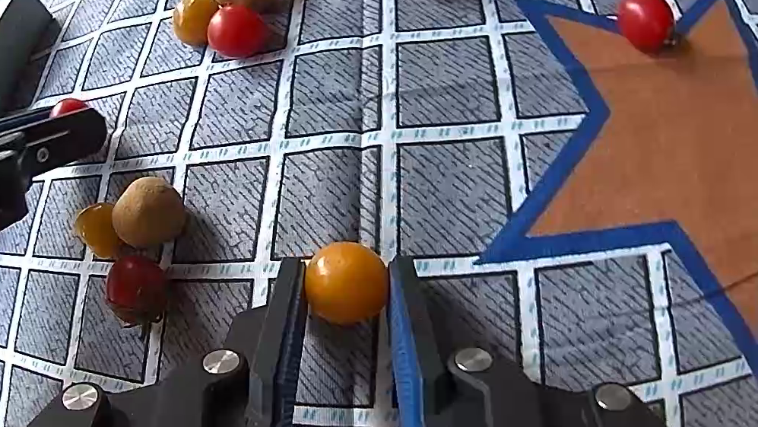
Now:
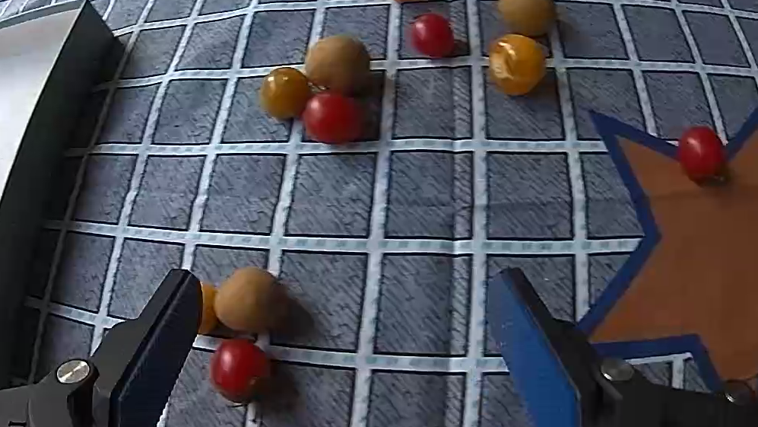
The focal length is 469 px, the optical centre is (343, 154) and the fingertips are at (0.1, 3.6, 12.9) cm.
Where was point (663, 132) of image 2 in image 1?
[600, 8]
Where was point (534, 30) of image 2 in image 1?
out of view
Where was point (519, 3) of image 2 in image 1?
out of view
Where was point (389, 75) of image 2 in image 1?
out of view
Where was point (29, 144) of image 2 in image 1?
out of view
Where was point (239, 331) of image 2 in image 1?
[139, 249]
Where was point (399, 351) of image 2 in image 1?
[298, 254]
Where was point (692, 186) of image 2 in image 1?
[642, 57]
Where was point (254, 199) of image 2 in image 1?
[165, 121]
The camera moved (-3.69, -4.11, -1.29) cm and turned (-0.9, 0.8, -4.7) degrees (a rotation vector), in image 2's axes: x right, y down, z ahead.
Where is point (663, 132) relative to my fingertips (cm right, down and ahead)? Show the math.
In image 1: (600, 8)
Lens distortion: too large to triangulate
Estimated depth ~ 16.9 cm
Right of the camera ~ 13.9 cm
Down from the camera ~ -1.0 cm
From the fingertips = (right, down, depth) - fingertips = (13.9, -1.0, 16.9) - (0.1, 3.6, 12.9) = (13.8, -4.6, 4.0) cm
Would the fingertips close on that exact spot? no
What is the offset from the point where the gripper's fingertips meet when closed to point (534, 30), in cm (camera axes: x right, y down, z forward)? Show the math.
In image 1: out of view, so can't triangulate
Estimated depth ~ 19.6 cm
Right of the camera ~ 8.7 cm
Down from the camera ~ -5.7 cm
From the fingertips = (right, down, depth) - fingertips = (8.7, -5.7, 19.6) - (0.1, 3.6, 12.9) = (8.6, -9.3, 6.7) cm
Would the fingertips close on that exact spot? no
